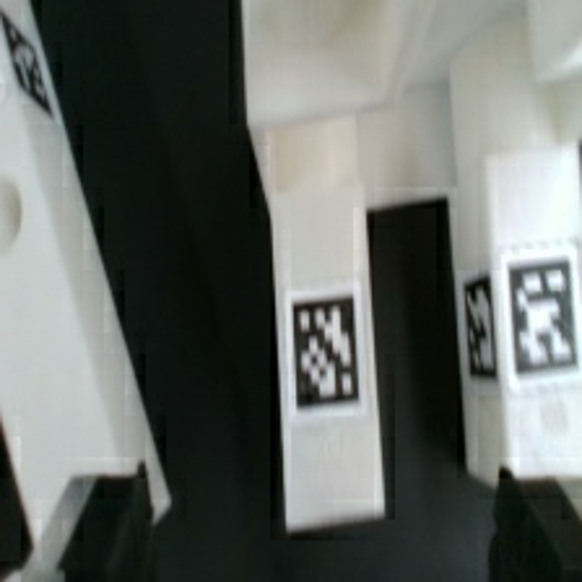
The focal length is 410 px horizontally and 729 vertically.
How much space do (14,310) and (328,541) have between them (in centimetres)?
11.6

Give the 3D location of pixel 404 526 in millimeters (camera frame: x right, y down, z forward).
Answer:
(41, 50, 154)

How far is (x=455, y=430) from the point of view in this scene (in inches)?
6.12

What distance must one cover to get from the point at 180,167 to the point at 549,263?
13.3 centimetres

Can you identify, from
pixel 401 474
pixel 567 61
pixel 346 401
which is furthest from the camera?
pixel 401 474

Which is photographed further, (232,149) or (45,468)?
(232,149)

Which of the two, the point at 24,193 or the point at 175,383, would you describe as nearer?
the point at 24,193

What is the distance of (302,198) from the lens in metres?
0.131

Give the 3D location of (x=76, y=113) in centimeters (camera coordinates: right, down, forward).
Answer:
(-8.9, -4.0, 16.8)

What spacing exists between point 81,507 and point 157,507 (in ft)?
0.249

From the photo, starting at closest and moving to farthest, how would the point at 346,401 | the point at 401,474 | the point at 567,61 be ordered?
the point at 567,61
the point at 346,401
the point at 401,474

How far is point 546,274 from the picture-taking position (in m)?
0.129

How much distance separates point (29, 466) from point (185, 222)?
0.070 meters

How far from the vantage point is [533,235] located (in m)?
0.130

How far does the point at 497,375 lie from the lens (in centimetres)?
13.1

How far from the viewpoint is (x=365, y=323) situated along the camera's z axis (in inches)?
5.09

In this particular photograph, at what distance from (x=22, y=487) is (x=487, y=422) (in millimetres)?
151

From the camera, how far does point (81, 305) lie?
13.7 centimetres

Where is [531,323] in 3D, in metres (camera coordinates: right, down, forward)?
(0.073, 0.006, 0.128)

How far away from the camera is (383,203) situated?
0.161 meters

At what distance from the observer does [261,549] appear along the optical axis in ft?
0.508

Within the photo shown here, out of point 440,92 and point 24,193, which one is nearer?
point 24,193

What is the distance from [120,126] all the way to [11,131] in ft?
0.129
